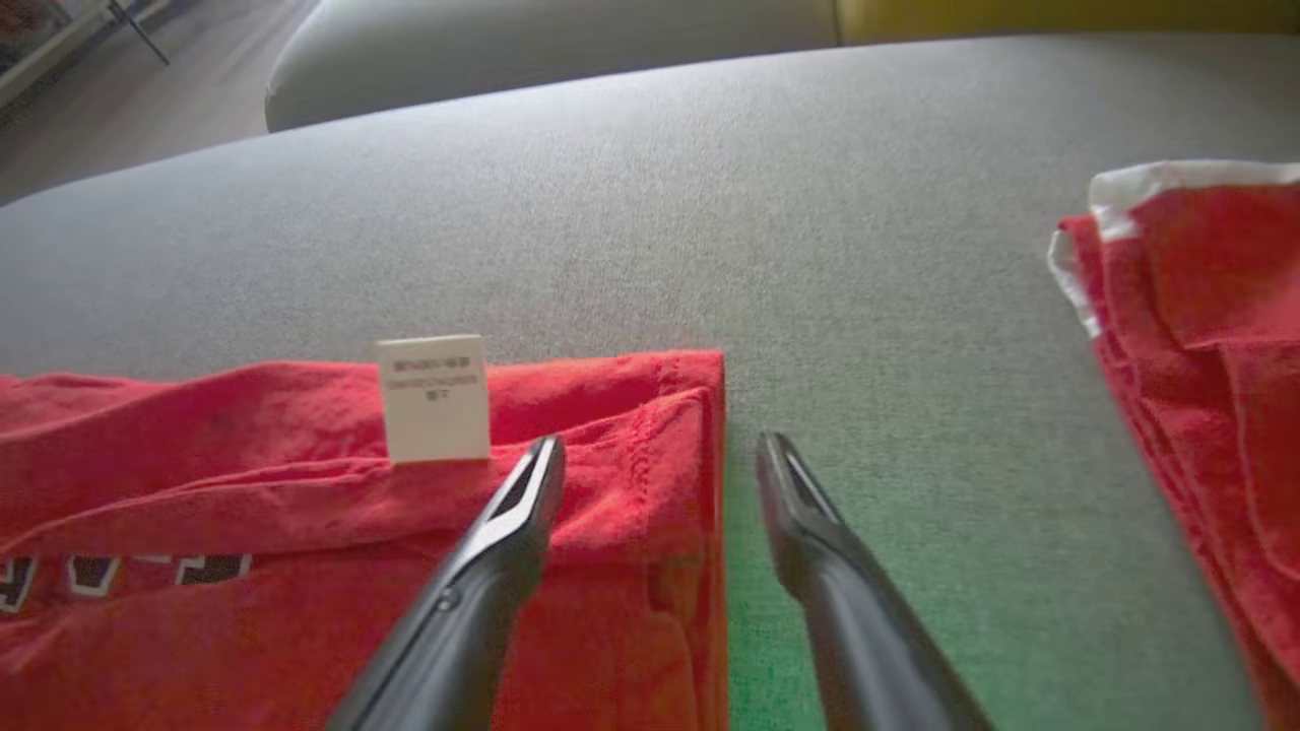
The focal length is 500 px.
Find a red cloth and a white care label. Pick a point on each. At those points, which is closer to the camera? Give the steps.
Red cloth: at (228, 465), depth ≈ 15.5 cm
White care label: at (431, 367), depth ≈ 12.8 cm
Depths: 12.8 < 15.5
Closer: white care label
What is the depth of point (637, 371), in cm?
14.5
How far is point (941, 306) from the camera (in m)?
0.158
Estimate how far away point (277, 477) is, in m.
0.142
